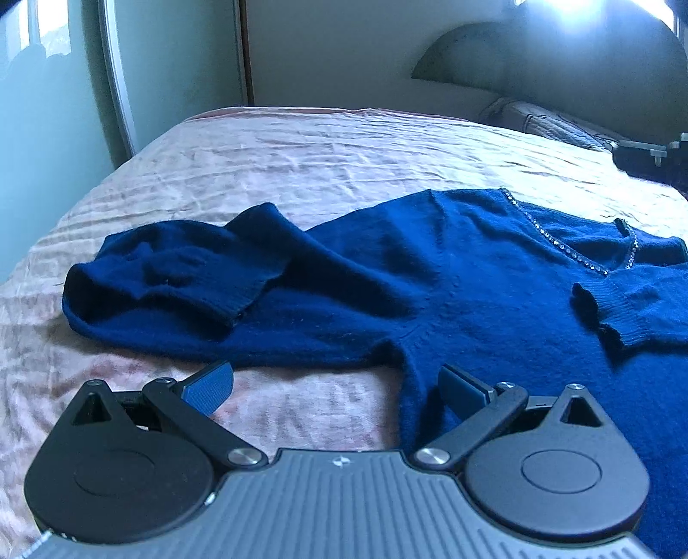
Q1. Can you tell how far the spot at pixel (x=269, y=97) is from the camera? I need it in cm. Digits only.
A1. 124.6

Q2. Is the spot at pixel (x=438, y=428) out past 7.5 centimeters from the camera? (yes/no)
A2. yes

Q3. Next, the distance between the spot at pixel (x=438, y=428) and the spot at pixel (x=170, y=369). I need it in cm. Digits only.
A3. 14.1

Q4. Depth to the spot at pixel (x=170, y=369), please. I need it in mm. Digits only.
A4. 156

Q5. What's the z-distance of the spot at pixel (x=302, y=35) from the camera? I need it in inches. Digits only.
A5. 40.1

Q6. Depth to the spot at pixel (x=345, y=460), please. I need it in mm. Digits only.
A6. 61

